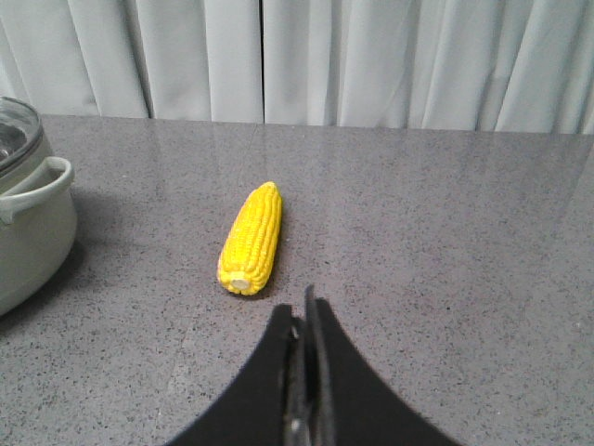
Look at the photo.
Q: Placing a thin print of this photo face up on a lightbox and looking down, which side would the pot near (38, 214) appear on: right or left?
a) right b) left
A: b)
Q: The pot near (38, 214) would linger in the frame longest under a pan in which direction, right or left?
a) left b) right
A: a)
